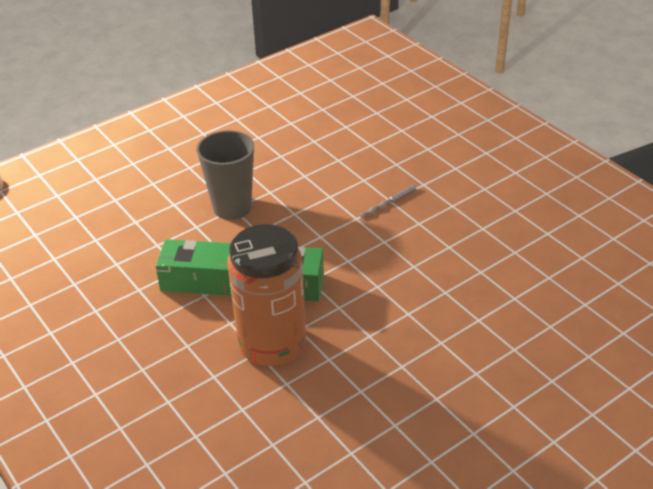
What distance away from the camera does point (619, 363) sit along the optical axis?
1051 millimetres

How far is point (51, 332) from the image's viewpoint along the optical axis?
3.626ft

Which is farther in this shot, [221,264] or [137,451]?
[221,264]

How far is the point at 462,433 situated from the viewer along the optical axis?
98.6cm

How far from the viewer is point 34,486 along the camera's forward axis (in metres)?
0.95

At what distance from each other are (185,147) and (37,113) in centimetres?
177.8

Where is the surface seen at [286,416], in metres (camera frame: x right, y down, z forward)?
(-0.041, 0.178, 1.007)

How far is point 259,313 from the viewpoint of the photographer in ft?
3.27

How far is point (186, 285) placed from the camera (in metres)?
1.14

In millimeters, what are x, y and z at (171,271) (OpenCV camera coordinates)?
(-179, 32, 1125)

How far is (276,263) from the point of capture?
965 mm

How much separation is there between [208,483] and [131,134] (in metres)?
0.61

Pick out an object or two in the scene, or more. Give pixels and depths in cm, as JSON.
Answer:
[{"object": "jar", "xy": [268, 294], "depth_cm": 98.0}]

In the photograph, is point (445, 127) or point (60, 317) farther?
point (445, 127)

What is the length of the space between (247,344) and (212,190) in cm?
25.2

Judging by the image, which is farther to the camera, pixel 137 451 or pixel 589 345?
pixel 589 345

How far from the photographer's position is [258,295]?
3.218 ft

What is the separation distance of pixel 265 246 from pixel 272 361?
0.14 meters
